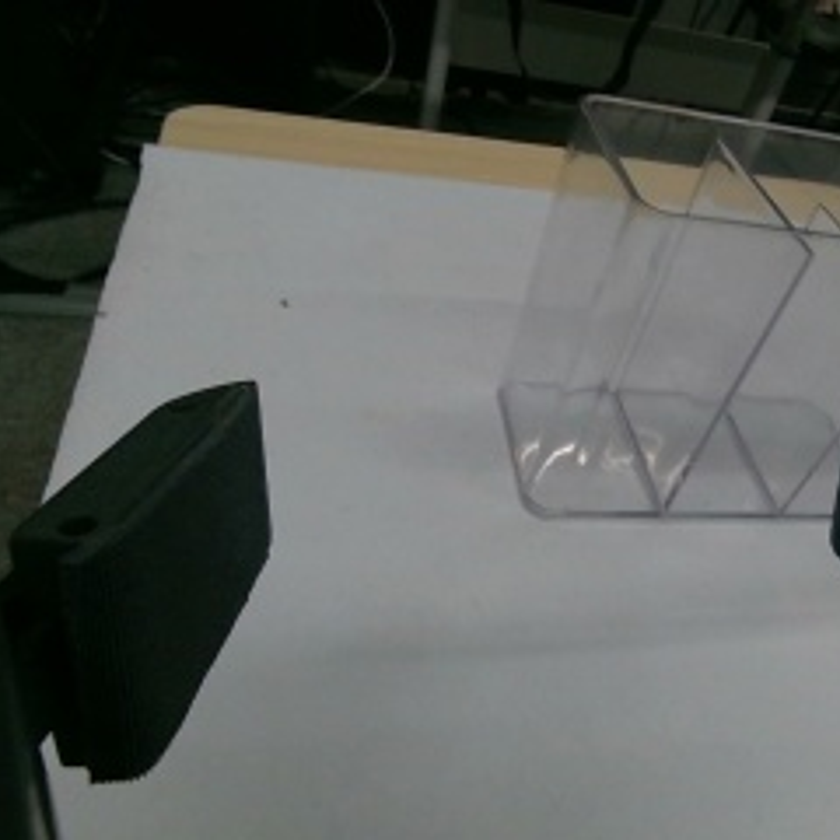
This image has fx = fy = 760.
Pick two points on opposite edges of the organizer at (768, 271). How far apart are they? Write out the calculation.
Real span ≈ 11.8 cm
Edge pixels: (749, 515), (814, 135)
Span in pixels = sqrt((814 - 749)^2 + (515 - 135)^2) = 386 px
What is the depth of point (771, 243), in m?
0.184
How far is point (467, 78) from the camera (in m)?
1.856
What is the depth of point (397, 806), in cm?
16.2
